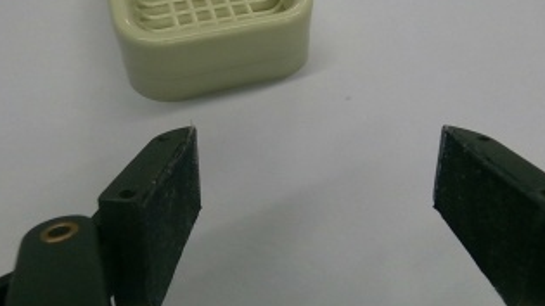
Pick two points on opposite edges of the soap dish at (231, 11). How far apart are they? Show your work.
True size ≈ 8.0 cm
Edge pixels: (111, 11), (310, 11)
Apparent size = 310 - 111 = 199 px
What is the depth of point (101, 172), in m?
0.145
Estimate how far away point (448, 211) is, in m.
0.095
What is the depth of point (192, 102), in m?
0.166
